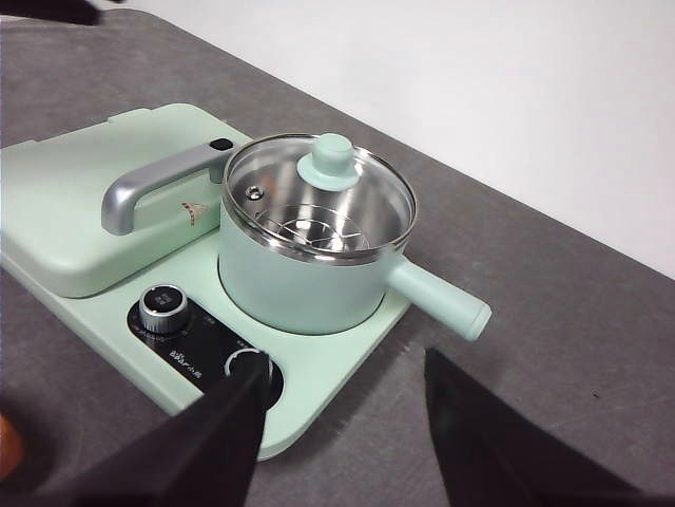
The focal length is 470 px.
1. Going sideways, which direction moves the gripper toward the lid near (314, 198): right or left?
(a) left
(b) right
a
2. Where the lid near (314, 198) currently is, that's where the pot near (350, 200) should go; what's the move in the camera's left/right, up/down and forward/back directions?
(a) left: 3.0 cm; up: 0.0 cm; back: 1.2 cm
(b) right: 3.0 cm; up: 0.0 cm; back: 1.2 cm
a
